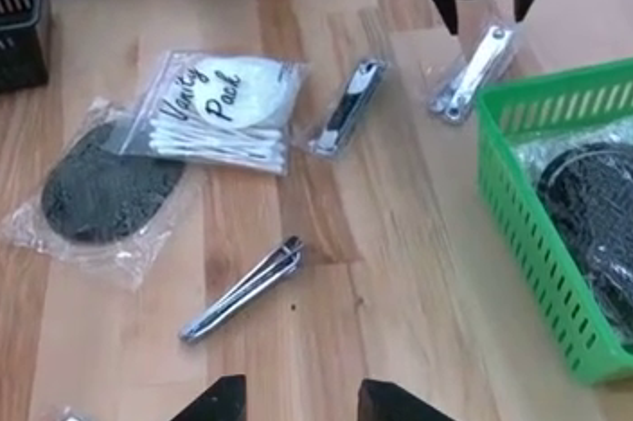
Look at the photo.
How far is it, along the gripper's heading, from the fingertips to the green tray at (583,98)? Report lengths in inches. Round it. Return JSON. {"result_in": 8}
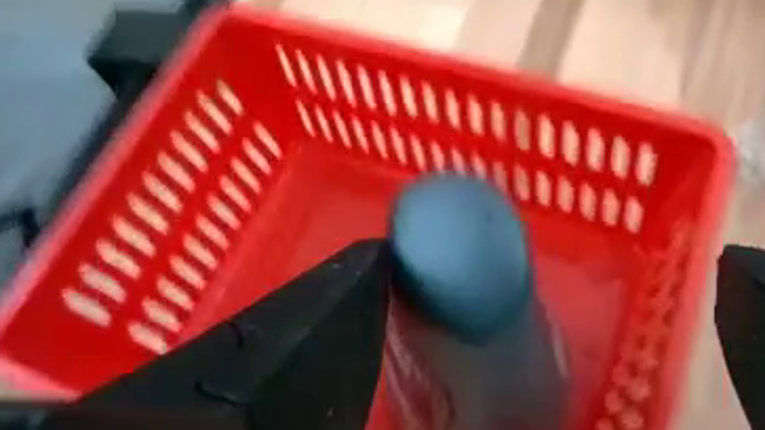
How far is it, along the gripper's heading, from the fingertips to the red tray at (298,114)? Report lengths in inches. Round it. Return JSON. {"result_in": 5}
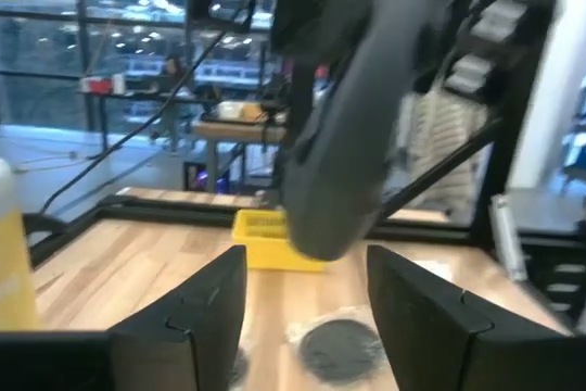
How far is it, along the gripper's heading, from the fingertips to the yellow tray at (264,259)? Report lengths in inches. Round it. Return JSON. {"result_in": 15}
